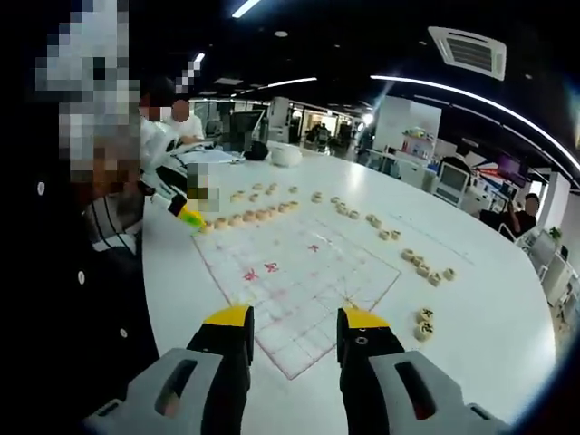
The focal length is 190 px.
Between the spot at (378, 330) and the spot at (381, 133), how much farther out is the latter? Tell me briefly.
4127 mm more distance.
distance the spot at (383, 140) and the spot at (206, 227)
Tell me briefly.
roughly 4975 mm
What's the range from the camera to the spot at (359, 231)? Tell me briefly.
Close to 392 mm.
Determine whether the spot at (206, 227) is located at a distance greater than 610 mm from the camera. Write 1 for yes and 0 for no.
0
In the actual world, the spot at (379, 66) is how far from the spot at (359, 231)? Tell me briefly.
4256 mm or so.
